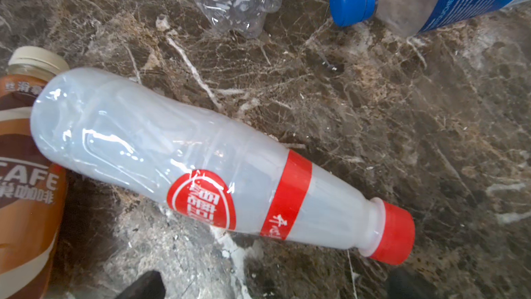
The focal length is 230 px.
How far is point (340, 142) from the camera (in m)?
0.161
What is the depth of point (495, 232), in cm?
14.0
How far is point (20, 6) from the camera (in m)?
0.218
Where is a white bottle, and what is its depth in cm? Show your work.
Position in the image: (131, 145)
Edges: (36, 99), (412, 247)
Size in the image = sqrt((412 - 36)^2 + (247 - 99)^2) = 404 px
Actual size ≈ 20.4 cm
Distance from the camera = focal length * actual size / size in the image = 230 * 20.4 / 404 = 11.6 cm
